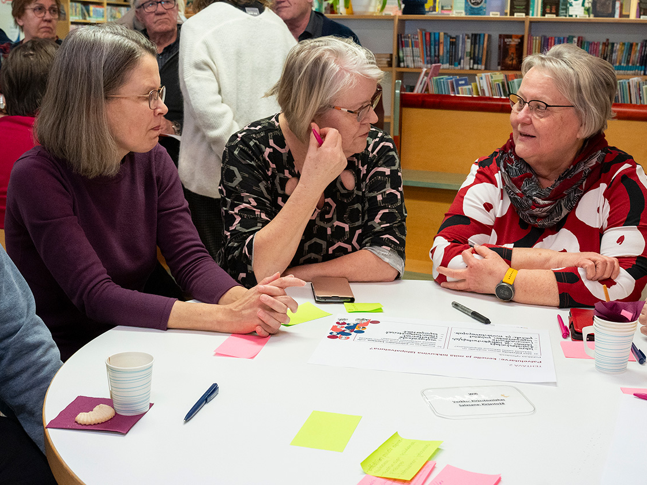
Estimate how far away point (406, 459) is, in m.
0.982
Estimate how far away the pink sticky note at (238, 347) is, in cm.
138.8
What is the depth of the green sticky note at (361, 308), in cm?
161.8
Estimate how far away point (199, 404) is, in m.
1.137
